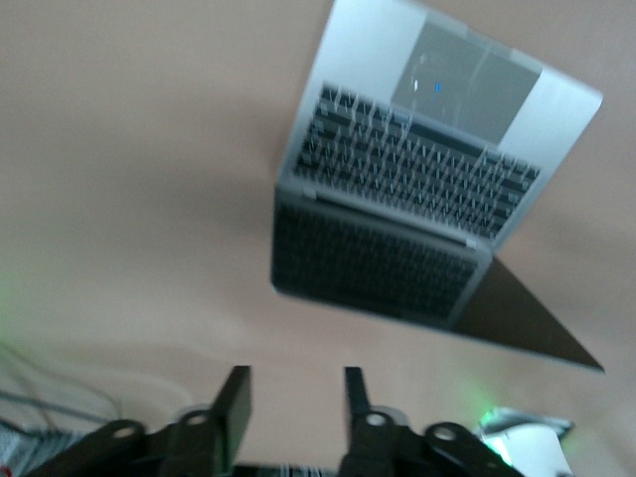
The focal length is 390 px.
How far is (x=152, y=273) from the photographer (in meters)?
0.481

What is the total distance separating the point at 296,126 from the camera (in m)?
0.400

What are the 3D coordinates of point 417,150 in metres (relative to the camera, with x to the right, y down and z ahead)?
(0.106, -0.101, 0.422)

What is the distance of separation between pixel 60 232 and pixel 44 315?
0.452ft

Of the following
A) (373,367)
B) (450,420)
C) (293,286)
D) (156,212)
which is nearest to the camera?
(293,286)

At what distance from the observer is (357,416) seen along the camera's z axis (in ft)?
0.396

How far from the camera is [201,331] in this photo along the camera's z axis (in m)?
0.536

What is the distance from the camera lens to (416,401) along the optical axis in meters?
0.656

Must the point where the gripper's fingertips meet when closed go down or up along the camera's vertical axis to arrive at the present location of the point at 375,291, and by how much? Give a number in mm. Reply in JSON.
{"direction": "up", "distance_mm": 23}

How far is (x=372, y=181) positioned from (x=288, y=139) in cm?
10.5

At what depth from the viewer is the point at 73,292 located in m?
0.487

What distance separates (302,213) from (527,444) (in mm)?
613

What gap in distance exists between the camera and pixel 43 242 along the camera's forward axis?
44.8 centimetres

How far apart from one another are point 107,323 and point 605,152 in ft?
2.166

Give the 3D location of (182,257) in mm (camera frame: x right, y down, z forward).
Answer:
(-171, 19, 474)

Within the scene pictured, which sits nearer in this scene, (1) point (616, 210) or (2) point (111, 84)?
(2) point (111, 84)

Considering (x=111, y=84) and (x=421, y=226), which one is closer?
(x=111, y=84)

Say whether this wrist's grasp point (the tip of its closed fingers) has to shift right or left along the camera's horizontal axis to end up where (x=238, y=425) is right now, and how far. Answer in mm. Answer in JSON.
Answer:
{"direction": "left", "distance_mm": 20}

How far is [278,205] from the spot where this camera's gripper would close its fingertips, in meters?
0.255

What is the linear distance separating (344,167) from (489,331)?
0.733 ft

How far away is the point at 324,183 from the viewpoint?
0.435 m

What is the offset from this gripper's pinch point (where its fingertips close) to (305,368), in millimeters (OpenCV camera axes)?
(-13, 130, 426)

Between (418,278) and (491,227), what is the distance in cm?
18.6

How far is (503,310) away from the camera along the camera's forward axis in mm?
358

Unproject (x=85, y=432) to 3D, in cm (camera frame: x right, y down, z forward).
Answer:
(-39.0, 31.5, 63.3)

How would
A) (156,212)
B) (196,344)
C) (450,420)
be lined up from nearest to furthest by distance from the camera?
(156,212), (196,344), (450,420)

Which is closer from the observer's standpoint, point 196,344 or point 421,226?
point 421,226
